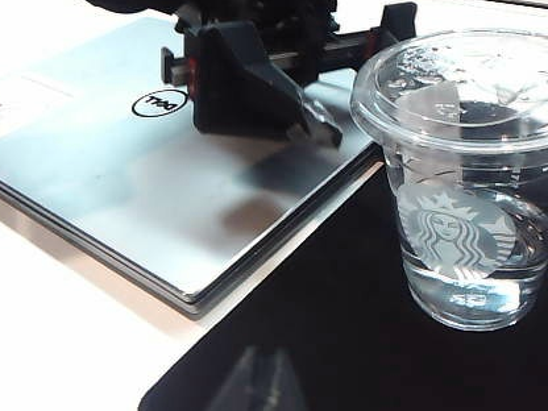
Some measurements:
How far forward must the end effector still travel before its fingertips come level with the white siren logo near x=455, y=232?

11.1 cm

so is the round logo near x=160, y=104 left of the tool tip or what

yes

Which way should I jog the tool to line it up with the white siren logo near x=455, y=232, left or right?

right

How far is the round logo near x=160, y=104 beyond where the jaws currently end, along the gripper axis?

31.5 cm

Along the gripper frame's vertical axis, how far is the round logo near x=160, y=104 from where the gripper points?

down 12.0 cm

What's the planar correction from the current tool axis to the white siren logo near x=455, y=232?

right 5.5 cm and down 6.4 cm

